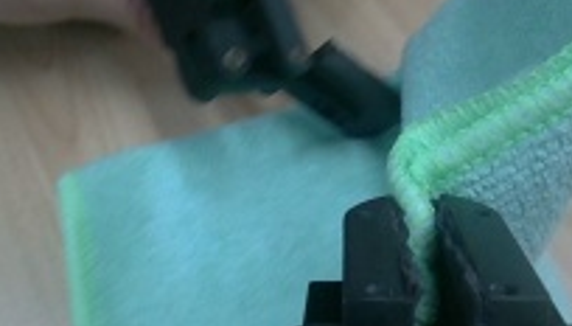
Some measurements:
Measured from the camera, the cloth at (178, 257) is 20 cm away.
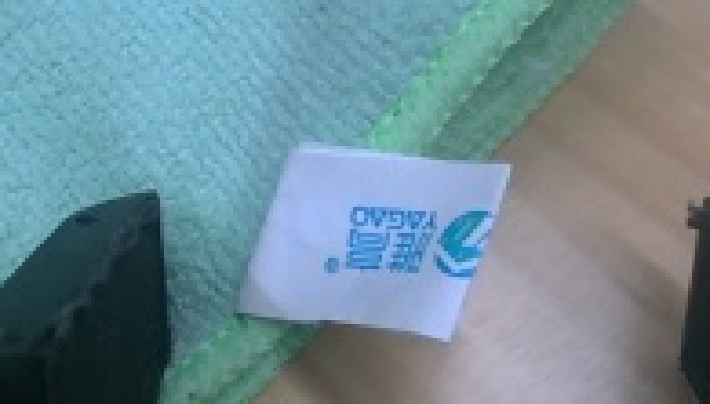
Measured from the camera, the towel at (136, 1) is 12 cm away.
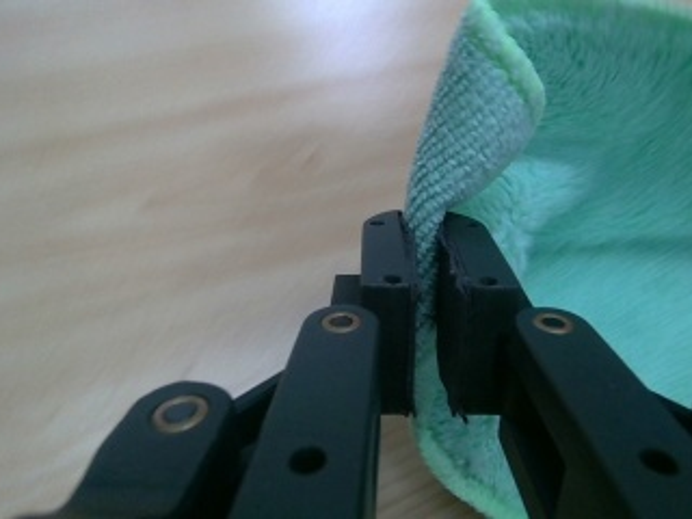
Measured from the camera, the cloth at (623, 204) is 15 cm away.
